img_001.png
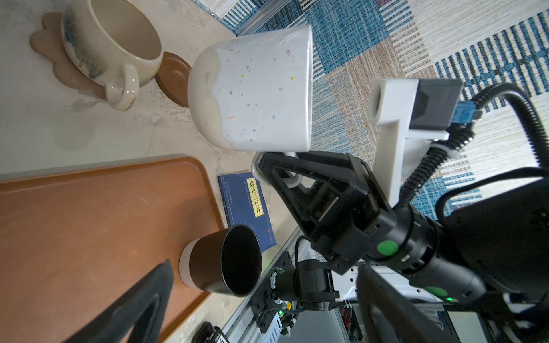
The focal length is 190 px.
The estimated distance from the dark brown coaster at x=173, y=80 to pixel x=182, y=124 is 88 mm.
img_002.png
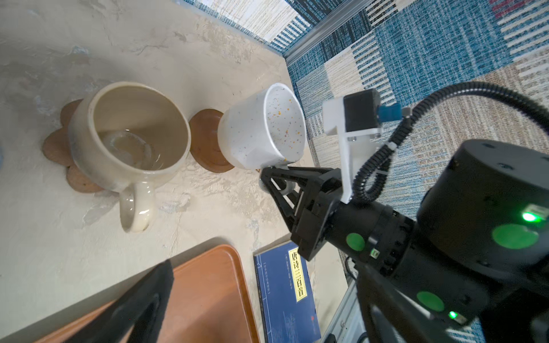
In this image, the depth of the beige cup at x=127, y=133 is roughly 243 mm.
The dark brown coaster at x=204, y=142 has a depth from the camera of 324 mm.
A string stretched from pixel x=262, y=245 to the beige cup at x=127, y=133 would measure 282 mm.
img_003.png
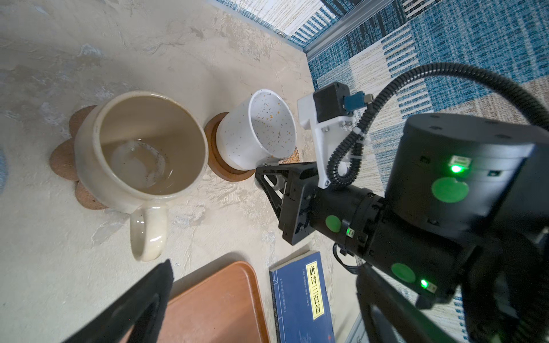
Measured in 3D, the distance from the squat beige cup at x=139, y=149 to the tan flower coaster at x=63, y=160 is 64 mm.
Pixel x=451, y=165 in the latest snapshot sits 106 mm from the camera.
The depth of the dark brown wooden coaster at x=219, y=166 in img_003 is 291 mm.
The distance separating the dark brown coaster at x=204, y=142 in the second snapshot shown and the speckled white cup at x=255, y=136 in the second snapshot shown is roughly 146 mm.
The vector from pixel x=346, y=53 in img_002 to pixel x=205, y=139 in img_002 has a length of 501 mm.
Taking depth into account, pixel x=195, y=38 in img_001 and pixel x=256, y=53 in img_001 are 484 mm apart.
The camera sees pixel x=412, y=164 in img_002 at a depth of 491 mm.
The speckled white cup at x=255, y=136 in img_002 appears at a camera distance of 209 mm.
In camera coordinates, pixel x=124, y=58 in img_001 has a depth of 228 mm.
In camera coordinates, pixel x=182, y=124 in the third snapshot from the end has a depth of 386 mm.
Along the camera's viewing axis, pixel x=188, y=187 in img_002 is 293 mm out.
